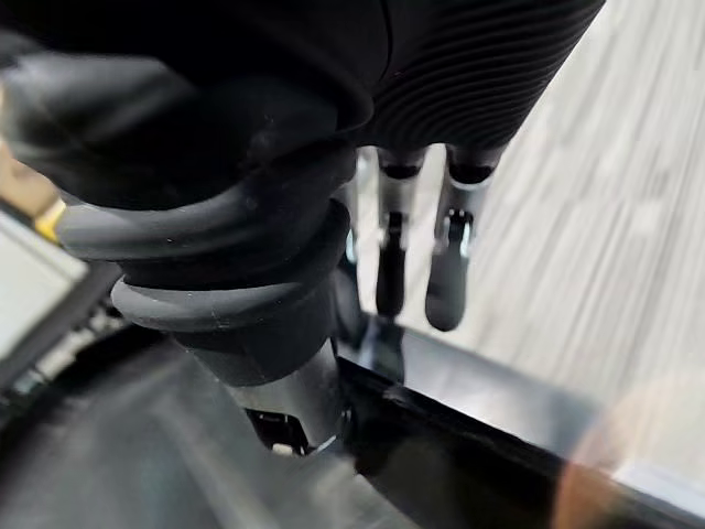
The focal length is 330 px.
Give me the depth of the point at <463, 250>. Roughly is fine. Tell me briefly.
=> 145 mm or so.
What is the depth value of the point at <86, 72>? Roughly is fine. Tell me briefly.
=> Estimated at 45 mm.
Given 100 mm, is the point at <192, 270> nearer the camera than that? Reply YES or NO.
=> YES
